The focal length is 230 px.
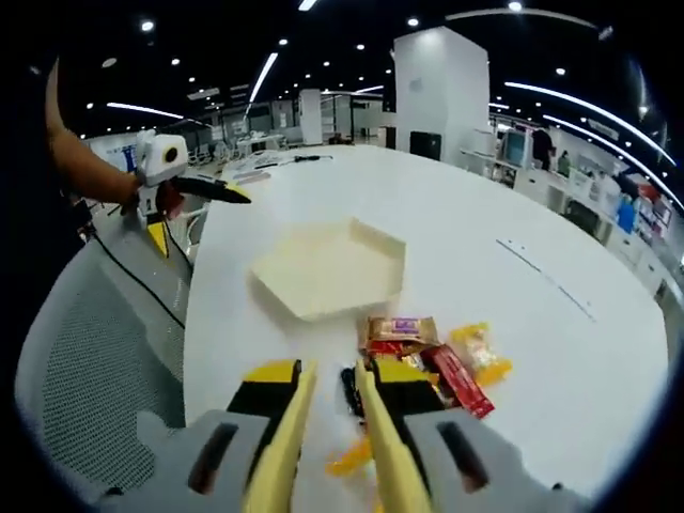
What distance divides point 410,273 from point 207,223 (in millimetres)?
487

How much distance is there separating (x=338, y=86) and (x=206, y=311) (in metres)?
7.07

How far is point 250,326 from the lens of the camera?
0.805 feet

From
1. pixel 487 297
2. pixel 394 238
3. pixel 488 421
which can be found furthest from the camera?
pixel 394 238

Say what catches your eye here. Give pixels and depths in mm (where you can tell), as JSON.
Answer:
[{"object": "snacks", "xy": [433, 353], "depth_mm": 196}, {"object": "cable", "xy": [144, 286]}, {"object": "plate", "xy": [331, 266], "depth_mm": 327}]

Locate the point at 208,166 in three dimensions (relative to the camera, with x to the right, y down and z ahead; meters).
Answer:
(-3.529, -2.649, 5.035)

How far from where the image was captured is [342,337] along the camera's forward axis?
234mm

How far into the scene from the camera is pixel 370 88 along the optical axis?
201.04 inches

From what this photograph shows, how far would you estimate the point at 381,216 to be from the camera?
1.585 ft

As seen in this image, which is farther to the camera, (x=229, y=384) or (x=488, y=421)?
(x=229, y=384)

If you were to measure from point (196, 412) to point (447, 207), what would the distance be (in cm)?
64.1

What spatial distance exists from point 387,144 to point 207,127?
17.635 ft

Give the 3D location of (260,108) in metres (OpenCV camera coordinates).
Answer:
(-2.268, -4.524, 5.179)

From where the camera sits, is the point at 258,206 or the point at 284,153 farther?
the point at 284,153

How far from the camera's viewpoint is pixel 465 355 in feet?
0.60

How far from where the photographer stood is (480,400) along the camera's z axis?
14.4 centimetres

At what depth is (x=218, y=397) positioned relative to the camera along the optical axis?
0.553 ft

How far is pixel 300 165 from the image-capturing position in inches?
40.49
